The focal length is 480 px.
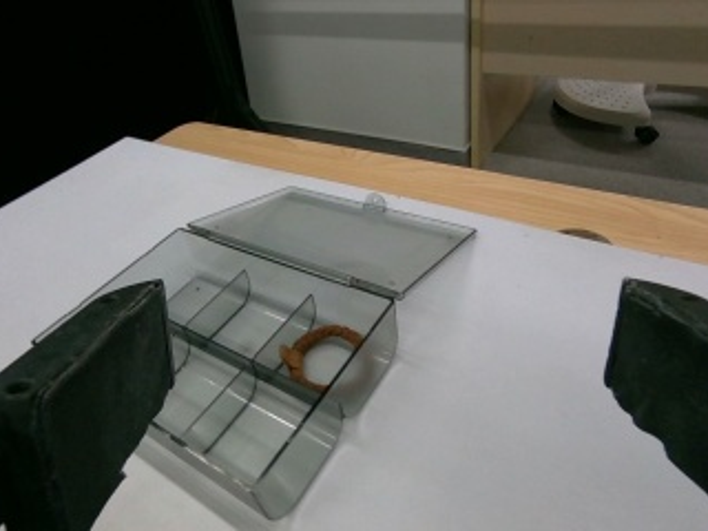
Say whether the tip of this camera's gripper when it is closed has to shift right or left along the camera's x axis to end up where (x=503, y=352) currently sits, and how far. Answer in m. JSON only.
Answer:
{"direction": "right", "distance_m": 0.080}

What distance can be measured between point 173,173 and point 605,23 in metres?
1.126

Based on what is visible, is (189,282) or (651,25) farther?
(651,25)

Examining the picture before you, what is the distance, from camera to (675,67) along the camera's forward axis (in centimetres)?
113.0

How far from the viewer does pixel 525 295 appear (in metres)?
0.315

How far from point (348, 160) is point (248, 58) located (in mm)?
1295

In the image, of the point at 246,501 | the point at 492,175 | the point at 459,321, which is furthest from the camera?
the point at 492,175

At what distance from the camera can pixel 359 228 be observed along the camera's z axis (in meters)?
0.391

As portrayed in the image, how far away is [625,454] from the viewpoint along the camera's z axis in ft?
0.752

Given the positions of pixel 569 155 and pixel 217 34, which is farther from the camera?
pixel 569 155

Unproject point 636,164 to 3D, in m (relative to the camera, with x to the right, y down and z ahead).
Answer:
(0.862, -0.308, 1.476)

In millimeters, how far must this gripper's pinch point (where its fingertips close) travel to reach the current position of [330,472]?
163

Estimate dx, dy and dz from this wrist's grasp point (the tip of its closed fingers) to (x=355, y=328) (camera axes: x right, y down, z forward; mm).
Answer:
(-7, 33, 189)

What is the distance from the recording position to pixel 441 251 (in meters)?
0.357

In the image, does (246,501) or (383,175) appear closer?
(246,501)

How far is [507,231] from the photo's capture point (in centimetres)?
36.7

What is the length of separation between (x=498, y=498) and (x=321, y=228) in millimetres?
243

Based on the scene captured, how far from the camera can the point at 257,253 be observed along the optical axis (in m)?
0.317

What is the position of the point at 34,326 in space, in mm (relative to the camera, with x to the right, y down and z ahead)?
(-243, 46, 359)

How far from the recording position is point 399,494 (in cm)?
22.9

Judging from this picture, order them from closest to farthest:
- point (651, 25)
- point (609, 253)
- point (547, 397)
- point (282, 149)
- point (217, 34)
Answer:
1. point (547, 397)
2. point (609, 253)
3. point (282, 149)
4. point (651, 25)
5. point (217, 34)

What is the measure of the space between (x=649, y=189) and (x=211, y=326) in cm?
143.9

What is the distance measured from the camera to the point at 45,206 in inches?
19.83

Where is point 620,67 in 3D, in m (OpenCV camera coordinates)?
(0.658, -0.490, 1.191)

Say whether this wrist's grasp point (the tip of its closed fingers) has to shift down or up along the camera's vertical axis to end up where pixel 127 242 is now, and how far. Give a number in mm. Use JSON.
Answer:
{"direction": "up", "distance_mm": 27}

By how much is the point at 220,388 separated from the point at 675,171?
157.0 centimetres

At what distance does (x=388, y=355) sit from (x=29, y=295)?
0.308 m
